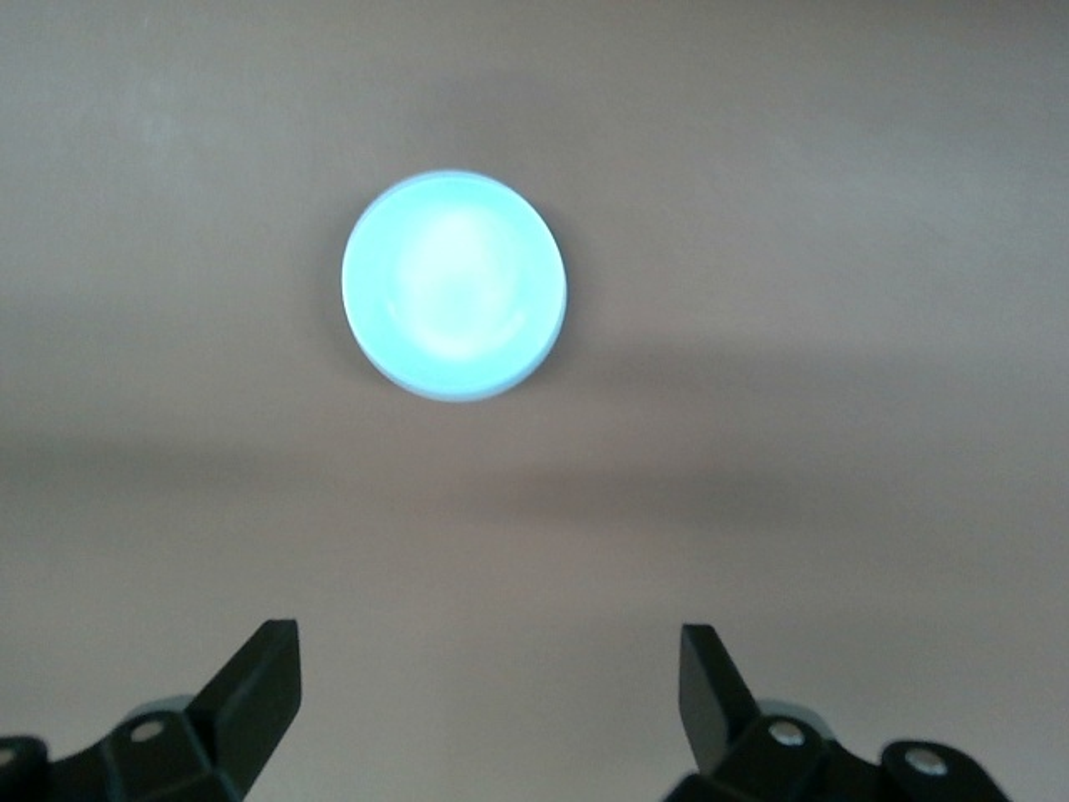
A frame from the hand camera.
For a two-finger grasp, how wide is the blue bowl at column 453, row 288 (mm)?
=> 127 mm
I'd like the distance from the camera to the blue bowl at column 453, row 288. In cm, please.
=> 38.6 cm
